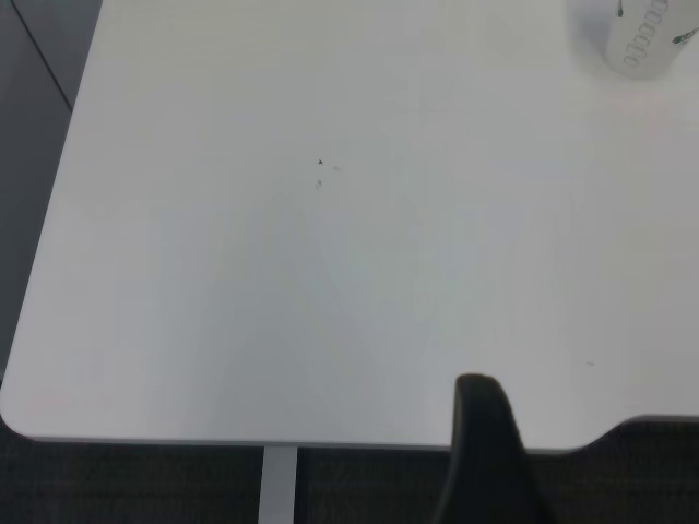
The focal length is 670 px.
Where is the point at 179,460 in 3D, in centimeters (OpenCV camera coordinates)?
(-35.1, 37.8, 133.4)

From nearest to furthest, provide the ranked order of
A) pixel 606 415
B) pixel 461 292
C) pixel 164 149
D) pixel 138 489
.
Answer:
1. pixel 606 415
2. pixel 461 292
3. pixel 164 149
4. pixel 138 489

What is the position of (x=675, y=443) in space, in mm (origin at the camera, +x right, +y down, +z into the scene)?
(629, 345, 1335)

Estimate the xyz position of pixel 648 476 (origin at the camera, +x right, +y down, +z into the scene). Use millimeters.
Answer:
(564, 402, 1309)

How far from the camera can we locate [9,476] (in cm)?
132.5

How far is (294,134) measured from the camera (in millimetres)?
567

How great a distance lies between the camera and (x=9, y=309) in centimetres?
75.9

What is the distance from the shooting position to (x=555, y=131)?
0.569 metres

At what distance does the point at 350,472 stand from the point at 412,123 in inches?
35.42

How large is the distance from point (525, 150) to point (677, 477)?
1.021m

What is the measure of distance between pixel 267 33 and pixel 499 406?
0.570 m

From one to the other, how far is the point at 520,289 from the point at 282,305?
180 mm

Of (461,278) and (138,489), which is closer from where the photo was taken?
(461,278)

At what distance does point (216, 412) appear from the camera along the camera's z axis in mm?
464

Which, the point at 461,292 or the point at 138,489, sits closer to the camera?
the point at 461,292

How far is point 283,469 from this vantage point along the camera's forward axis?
1295 mm

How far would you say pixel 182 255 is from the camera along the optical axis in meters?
0.517

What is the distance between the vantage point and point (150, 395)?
1.540 feet

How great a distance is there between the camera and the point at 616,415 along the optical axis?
46.4cm

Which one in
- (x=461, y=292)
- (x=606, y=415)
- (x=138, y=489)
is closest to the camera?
(x=606, y=415)

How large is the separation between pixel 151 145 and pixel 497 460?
0.523m

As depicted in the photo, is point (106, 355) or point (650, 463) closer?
point (106, 355)

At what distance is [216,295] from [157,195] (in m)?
0.103
